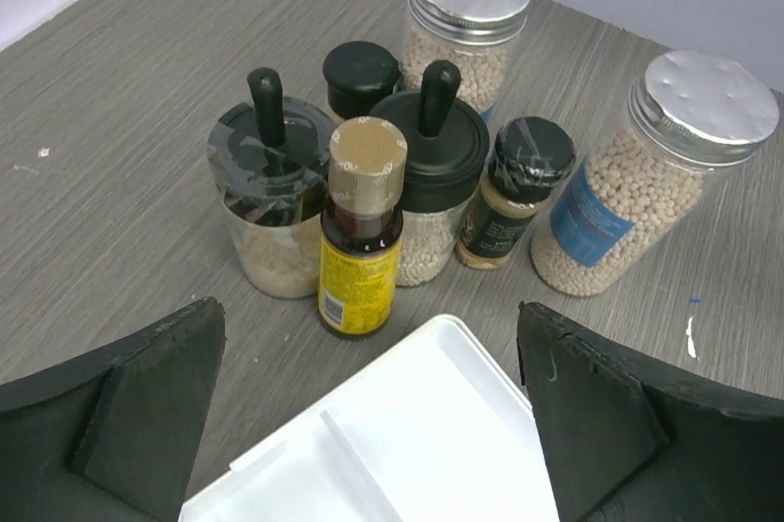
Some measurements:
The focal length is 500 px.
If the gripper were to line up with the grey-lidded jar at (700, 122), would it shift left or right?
right
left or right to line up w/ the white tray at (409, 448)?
right
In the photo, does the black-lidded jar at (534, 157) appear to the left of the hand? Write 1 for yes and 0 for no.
0
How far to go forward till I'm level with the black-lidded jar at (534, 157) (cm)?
10.7
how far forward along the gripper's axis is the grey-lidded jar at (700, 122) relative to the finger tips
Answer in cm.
8.5
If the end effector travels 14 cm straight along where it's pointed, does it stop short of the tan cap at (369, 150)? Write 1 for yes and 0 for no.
0
